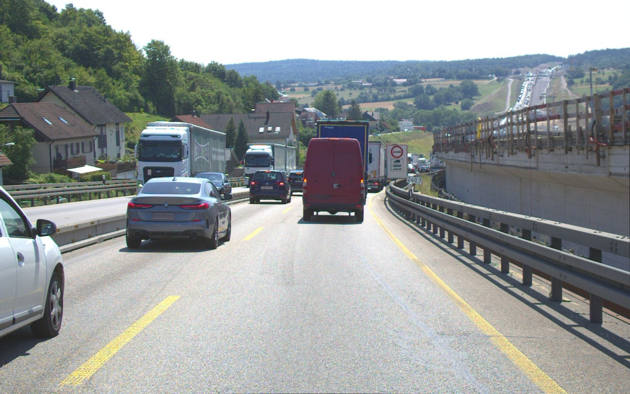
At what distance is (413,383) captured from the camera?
27.3 ft

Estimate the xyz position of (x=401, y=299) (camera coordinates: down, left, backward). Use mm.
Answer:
(1330, -1108, -14145)

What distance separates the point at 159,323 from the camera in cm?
1146

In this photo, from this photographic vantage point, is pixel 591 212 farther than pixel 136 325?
Yes

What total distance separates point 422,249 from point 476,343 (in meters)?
13.3

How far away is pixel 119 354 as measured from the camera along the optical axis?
949 cm

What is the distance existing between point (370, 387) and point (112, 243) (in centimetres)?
1639

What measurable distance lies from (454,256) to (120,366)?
13.3 m

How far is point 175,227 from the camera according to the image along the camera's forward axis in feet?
69.3

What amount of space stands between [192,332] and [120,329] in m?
0.71

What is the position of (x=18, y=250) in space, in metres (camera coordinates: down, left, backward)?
(0.44, 2.30, -8.79)

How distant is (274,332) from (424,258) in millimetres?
9867

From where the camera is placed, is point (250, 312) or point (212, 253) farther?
point (212, 253)

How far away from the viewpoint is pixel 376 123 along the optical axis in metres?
55.0

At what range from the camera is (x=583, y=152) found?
116 ft

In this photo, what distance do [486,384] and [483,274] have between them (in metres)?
9.43

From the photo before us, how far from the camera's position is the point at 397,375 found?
875 cm

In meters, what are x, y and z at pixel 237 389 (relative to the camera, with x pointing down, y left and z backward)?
(1.39, 0.54, -8.00)

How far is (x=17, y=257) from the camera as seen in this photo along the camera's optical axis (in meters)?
8.76

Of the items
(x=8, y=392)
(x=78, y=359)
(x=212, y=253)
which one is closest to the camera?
(x=8, y=392)

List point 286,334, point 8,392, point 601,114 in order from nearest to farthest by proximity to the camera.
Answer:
point 8,392 → point 286,334 → point 601,114

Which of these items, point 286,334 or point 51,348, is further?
point 286,334

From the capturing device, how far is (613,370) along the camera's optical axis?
906cm
